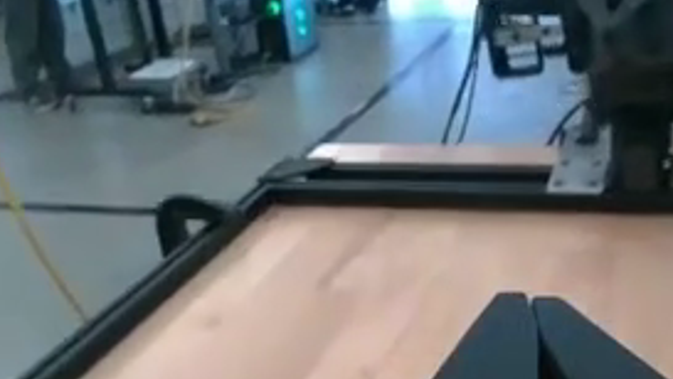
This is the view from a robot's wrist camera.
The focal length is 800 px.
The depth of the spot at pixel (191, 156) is three hundred sixty-seven centimetres.
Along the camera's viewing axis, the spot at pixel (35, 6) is four hundred sixty-six centimetres out.
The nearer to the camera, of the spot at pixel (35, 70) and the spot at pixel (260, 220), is the spot at pixel (260, 220).
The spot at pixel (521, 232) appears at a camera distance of seventy-two centimetres.
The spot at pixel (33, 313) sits two hundred fifty-eight centimetres from the camera.
